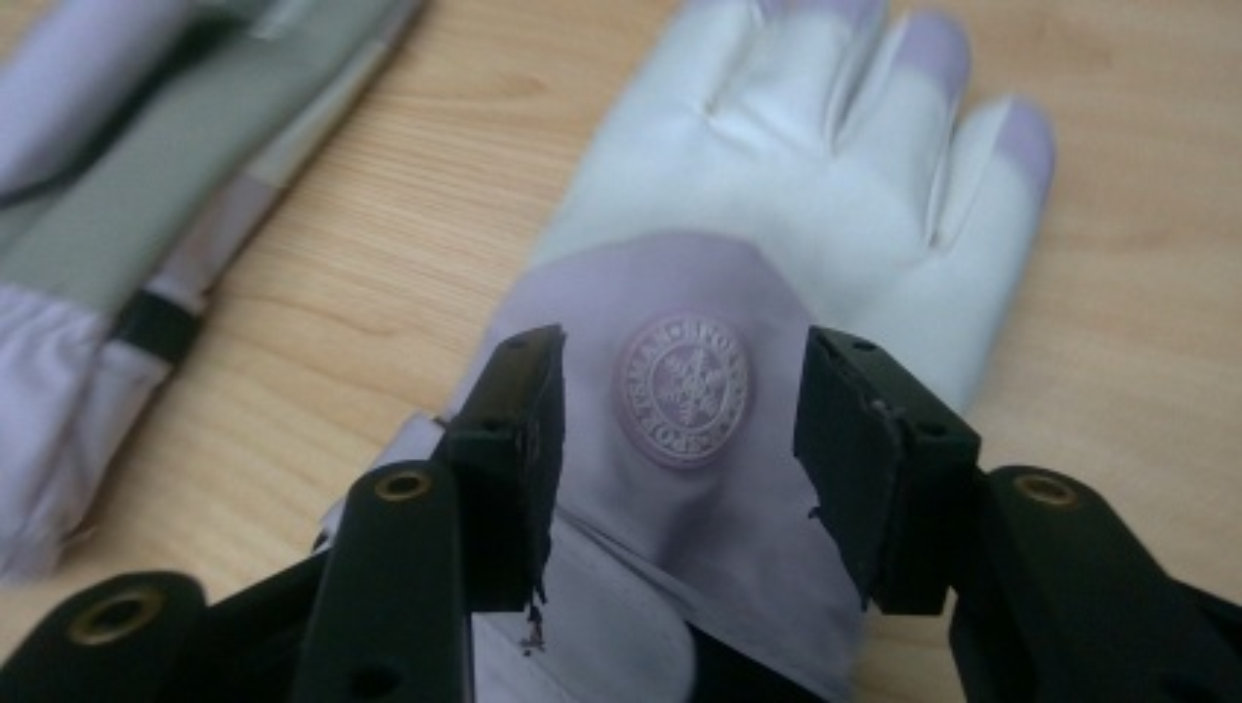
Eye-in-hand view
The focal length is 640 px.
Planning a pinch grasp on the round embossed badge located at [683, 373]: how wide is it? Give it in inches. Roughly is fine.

1 inch

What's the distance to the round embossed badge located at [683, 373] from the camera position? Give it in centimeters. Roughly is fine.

15 centimeters

